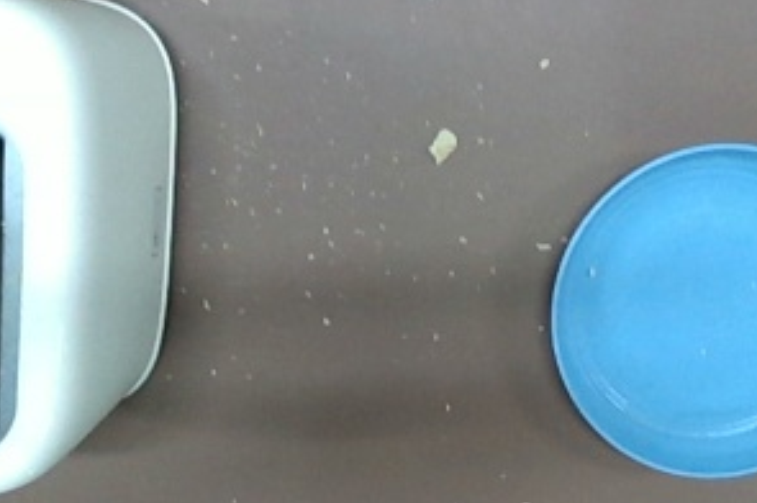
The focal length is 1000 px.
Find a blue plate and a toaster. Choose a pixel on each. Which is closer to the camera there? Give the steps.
Blue plate: pixel (719, 291), depth ≈ 59.3 cm
Toaster: pixel (24, 96), depth ≈ 40.6 cm
Compare the depths: 40.6 < 59.3
Answer: toaster
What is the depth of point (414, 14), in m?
0.570
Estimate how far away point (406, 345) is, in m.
0.592
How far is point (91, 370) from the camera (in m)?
0.449
